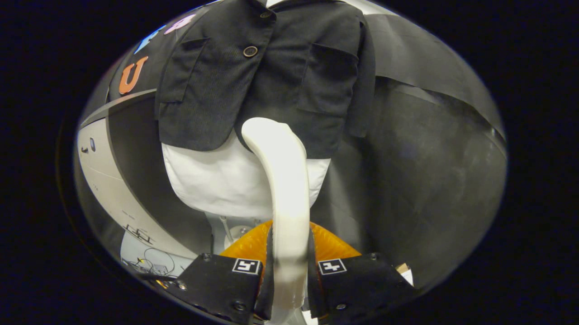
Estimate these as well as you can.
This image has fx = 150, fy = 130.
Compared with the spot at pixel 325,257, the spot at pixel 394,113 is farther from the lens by 21.2 centimeters.
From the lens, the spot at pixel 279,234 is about 10.1 centimeters away.
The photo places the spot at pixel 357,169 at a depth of 40.6 centimeters.
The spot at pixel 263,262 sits 7.1 centimeters from the camera.
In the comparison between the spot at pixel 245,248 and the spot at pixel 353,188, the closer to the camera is the spot at pixel 245,248.
